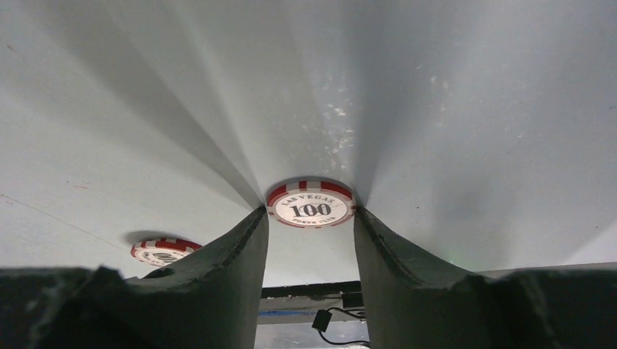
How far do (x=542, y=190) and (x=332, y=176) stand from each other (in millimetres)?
90

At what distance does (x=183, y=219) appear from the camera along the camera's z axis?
15.7 centimetres

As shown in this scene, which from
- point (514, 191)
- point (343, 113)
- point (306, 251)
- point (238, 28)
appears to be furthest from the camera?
point (306, 251)

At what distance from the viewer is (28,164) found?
4.66 inches

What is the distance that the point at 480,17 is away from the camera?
70 mm

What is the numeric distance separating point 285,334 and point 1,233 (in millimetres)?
408

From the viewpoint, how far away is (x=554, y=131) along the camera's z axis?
0.331 feet

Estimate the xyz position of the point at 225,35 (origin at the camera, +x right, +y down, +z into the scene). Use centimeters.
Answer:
(-2.0, -3.3, 7.4)

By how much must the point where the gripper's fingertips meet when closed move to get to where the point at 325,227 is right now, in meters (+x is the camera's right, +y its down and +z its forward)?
(0.008, 0.010, 0.014)

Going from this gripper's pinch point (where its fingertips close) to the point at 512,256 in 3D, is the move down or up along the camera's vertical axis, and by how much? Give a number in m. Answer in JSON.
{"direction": "down", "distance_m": 0.034}

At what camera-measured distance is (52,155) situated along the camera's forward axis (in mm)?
114

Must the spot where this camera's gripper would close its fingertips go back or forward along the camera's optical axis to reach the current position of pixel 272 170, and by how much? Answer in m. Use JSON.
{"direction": "back", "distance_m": 0.029}

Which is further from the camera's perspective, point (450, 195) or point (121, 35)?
point (450, 195)

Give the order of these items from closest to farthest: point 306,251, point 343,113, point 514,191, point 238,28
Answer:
point 238,28, point 343,113, point 514,191, point 306,251

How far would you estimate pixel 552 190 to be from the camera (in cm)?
13.0

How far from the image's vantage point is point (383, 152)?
0.110m

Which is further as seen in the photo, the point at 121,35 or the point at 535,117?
the point at 535,117

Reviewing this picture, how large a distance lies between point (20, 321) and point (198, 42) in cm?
6.5

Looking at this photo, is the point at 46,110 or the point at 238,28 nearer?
the point at 238,28

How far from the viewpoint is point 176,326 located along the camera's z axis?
0.055 metres

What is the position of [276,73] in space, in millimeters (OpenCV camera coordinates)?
(-9, -27, 83)

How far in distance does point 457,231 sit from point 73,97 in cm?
17.4

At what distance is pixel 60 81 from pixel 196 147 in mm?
41

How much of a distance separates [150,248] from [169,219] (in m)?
0.033

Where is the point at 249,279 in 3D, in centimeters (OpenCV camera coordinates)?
(-2.1, 3.7, 10.9)

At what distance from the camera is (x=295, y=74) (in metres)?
0.083

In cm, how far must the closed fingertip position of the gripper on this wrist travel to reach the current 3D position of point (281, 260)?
7.3
